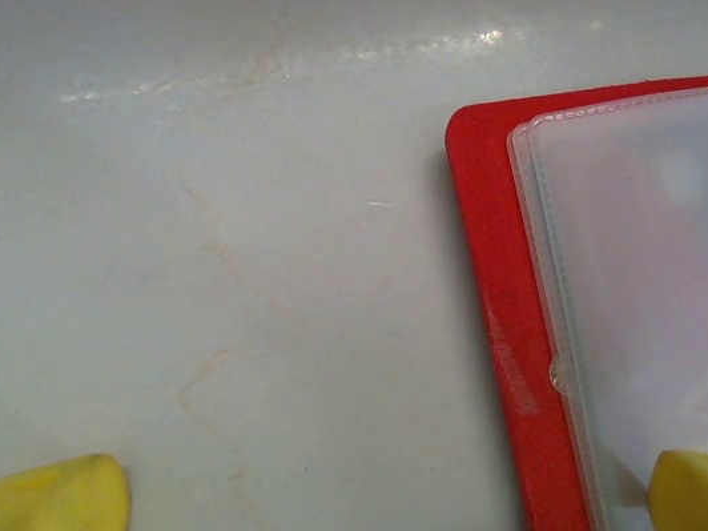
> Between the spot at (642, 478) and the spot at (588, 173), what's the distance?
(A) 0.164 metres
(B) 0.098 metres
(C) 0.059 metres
(C)
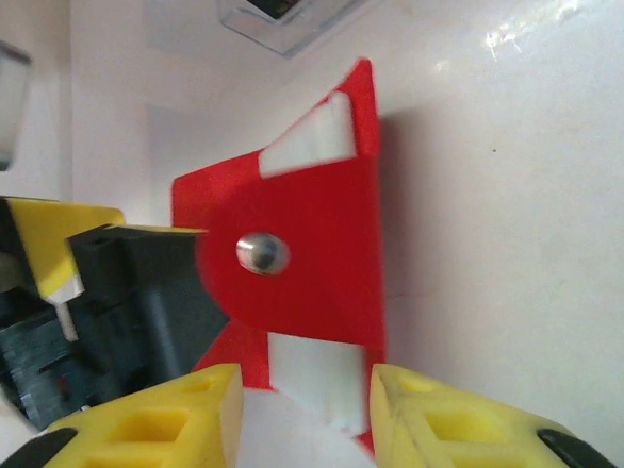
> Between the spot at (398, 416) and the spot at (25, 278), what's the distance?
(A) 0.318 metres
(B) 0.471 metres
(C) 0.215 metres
(C)
